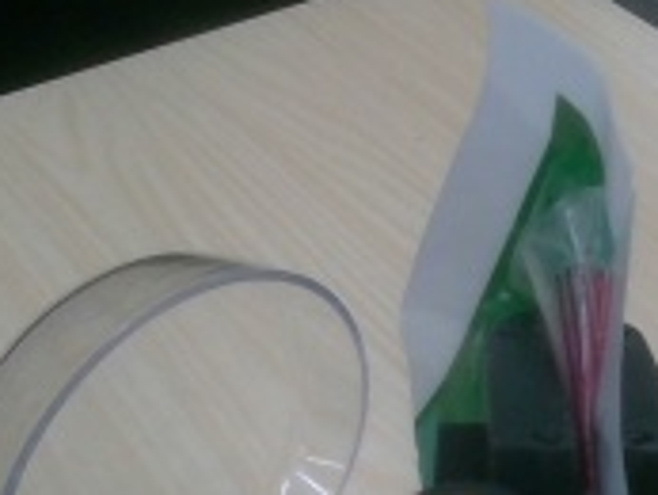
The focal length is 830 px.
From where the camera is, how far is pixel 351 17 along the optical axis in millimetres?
534

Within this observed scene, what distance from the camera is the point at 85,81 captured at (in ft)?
1.61

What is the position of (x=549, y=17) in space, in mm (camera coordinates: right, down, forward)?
(143, -149, 533)

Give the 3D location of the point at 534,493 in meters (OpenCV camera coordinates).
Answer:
(0.020, 0.024, 0.076)

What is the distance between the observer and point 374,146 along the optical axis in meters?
0.44

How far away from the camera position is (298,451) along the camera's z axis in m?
0.17

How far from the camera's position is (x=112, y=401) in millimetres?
338

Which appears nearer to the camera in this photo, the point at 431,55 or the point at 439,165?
the point at 439,165

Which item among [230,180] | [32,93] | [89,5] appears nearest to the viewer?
[230,180]

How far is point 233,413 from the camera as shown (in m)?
0.33

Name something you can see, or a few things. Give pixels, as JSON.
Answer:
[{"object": "clear round plastic container", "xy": [157, 451]}]

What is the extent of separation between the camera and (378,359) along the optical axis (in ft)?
1.14

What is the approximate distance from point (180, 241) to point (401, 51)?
0.19m

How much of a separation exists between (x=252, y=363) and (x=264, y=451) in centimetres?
4.3

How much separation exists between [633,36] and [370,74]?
175mm

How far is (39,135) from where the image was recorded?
0.46m

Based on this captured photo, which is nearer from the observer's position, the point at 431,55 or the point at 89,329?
the point at 89,329

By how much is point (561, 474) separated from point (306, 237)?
326 millimetres
